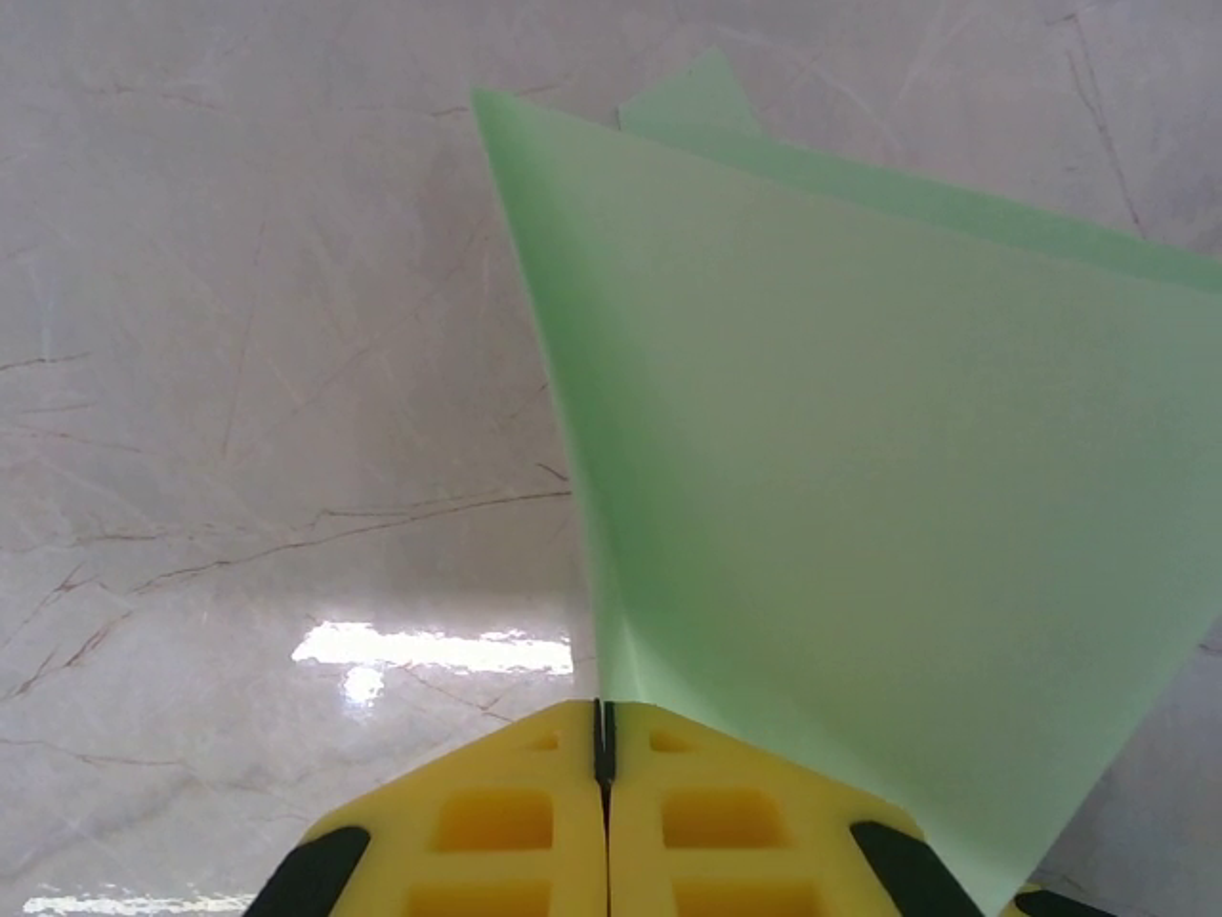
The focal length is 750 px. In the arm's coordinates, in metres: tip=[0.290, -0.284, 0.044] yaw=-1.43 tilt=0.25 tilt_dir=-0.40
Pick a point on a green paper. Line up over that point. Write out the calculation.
Green paper: pixel (862, 478)
Spot straight below the gripper: (583, 645)
Error right in the image ≈ 0.042 m
Error up in the image ≈ 0.027 m
Image right, in the arm's axes = (cos(yaw), sin(yaw)) = (cos(-1.43), sin(-1.43)) = (0.140, -0.990)
Image up, in the arm's axes = (-sin(yaw), cos(yaw)) = (0.990, 0.140)
Move = error right × image right + error up × image up = 0.042 × (0.140, -0.990) + 0.027 × (0.990, 0.140) = (0.033, -0.038) m
Goal = tip + move = (0.290, -0.284) + (0.033, -0.038) = (0.323, -0.322) m
Distance to move = √(0.033² + (-0.038)²) = 0.050 m
Lined up before the move (within 0.02 m)? 0.050 ≥ 0.02, so no
